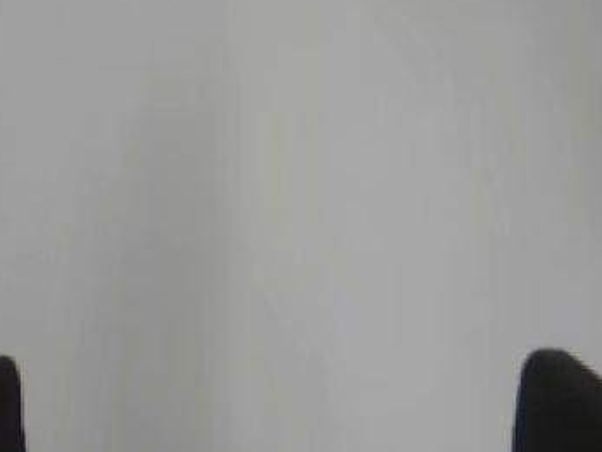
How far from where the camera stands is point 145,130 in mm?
518

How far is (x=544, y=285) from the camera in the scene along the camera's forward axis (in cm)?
49.1

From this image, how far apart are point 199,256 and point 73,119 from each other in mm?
121

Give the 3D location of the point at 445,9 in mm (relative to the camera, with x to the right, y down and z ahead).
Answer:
(95, -142, 554)

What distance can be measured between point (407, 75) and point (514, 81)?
0.07 metres

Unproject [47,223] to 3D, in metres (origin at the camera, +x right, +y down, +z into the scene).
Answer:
(-0.150, -0.001, 0.495)

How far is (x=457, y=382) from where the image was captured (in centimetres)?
47.0

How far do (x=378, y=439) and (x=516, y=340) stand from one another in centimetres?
9.4

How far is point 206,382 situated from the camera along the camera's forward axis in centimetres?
46.7

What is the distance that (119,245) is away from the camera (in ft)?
1.61

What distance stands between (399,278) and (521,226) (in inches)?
3.10

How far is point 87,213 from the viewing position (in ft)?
1.64

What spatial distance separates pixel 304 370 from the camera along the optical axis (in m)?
0.47

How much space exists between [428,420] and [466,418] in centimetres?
2.0

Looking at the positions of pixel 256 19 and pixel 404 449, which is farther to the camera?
pixel 256 19

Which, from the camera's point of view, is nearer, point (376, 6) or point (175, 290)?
point (175, 290)

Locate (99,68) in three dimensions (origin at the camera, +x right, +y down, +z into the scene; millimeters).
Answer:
(-129, -101, 533)

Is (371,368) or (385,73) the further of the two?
(385,73)

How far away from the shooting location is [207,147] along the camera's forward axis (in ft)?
1.69

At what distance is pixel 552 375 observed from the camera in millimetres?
111

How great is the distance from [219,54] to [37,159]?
13.3cm
